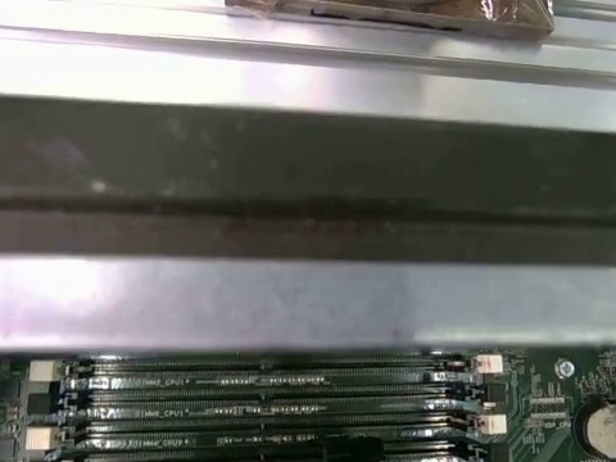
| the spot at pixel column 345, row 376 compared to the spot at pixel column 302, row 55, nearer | The spot at pixel column 345, row 376. |
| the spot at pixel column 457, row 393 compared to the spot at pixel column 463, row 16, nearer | The spot at pixel column 457, row 393. |
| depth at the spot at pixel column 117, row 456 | 16.6 centimetres. |
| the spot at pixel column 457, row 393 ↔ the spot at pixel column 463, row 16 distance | 17.0 centimetres. |
